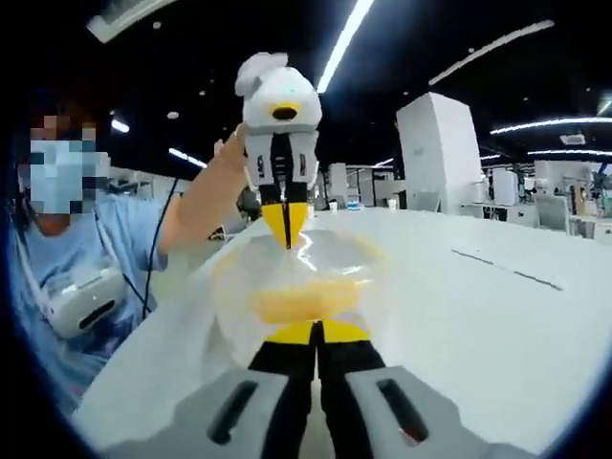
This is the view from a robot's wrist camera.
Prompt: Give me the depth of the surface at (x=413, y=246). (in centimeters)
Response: approximately 47.2 cm

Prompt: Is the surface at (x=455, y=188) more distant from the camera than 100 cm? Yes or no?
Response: yes

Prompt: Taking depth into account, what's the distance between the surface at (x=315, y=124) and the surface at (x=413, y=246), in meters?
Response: approximately 0.406 m

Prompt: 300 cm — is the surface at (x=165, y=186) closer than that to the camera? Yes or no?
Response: no

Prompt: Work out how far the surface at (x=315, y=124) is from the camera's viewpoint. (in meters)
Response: approximately 0.184 m

